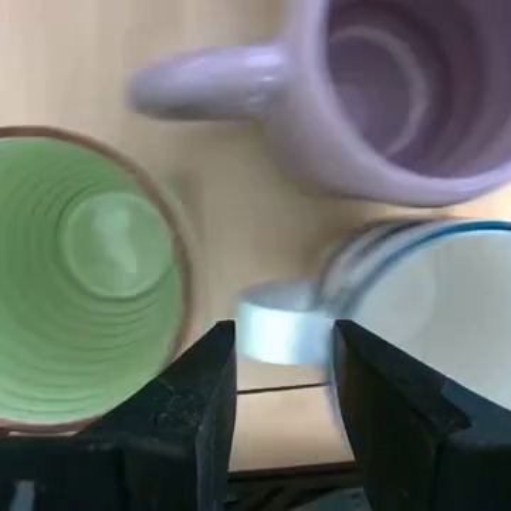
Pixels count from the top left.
Scanning the photo from left to right, which object comes up first: the green mug @ <87, 246> or the pale purple mug @ <453, 91>? Answer: The green mug
Which way, rightward or leftward in the camera's view, must the pale purple mug @ <453, 91> be slid to knock into the green mug @ <87, 246>? Answer: Leftward
